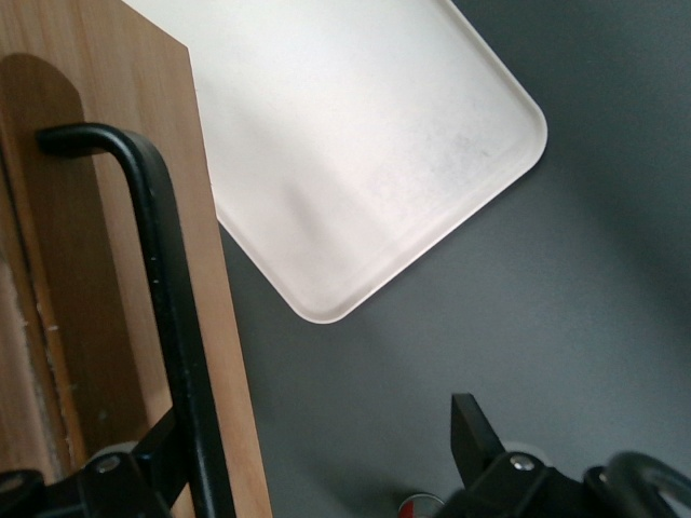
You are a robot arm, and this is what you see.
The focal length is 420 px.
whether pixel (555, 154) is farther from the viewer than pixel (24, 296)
Yep.
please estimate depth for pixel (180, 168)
Roughly 193 mm.
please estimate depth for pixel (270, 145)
Roughly 377 mm.
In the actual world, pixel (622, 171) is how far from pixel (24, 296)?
Roughly 392 mm.
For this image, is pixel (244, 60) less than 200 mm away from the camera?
Nope.
